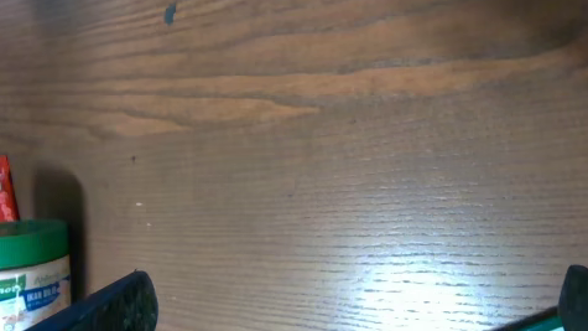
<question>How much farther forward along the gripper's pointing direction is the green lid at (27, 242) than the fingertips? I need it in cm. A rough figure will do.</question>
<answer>Around 17 centimetres</answer>
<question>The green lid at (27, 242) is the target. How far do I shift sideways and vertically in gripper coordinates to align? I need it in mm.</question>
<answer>240 millimetres left, 108 millimetres down</answer>
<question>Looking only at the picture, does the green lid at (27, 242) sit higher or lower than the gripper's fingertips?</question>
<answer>Higher</answer>
